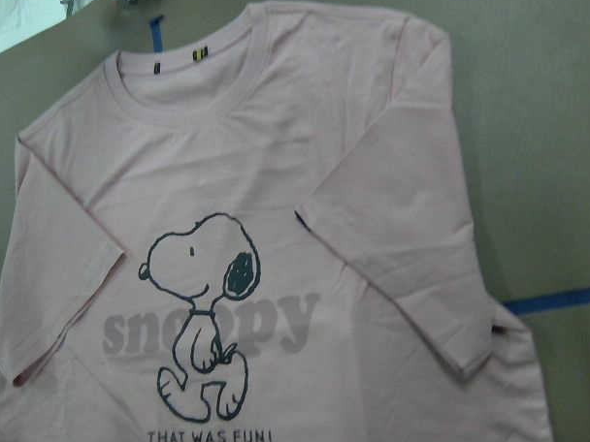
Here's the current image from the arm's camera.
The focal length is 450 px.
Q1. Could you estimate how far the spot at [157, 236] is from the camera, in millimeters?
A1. Around 414 millimeters.

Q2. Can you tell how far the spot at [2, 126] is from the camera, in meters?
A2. Around 0.524 meters.

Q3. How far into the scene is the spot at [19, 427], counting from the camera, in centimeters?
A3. Around 43.2 centimeters.

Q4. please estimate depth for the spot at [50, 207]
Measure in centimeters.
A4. Around 47.0 centimeters.

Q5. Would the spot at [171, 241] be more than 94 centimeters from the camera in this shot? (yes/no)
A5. No.

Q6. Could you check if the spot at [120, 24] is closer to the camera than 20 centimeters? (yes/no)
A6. No.

